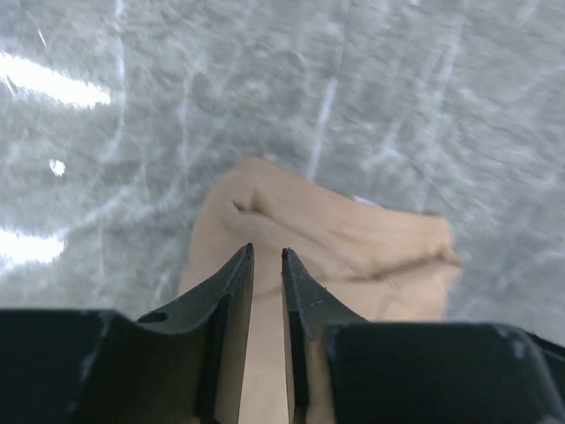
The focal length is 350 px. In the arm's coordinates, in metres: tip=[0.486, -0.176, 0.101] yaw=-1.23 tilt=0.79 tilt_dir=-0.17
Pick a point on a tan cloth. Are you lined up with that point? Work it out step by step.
Tan cloth: pixel (353, 238)
Going straight down, the gripper lands at: (217, 217)
Offset right in the image ≈ 0.107 m
Offset up in the image ≈ -0.025 m
Image right, in the arm's axes = (cos(yaw), sin(yaw)) = (cos(-1.23), sin(-1.23)) = (0.334, -0.942)
Image up, in the arm's axes = (-sin(yaw), cos(yaw)) = (0.942, 0.334)
Move = offset right × image right + offset up × image up = 0.107 × (0.334, -0.942) + (-0.025) × (0.942, 0.334) = (0.012, -0.109) m
Goal = tip + move = (0.486, -0.176) + (0.012, -0.109) = (0.498, -0.285) m
Distance to move = √(0.012² + (-0.109)²) = 0.110 m
Lined up (within 0.02 m)? 0.110 ≥ 0.02, so no
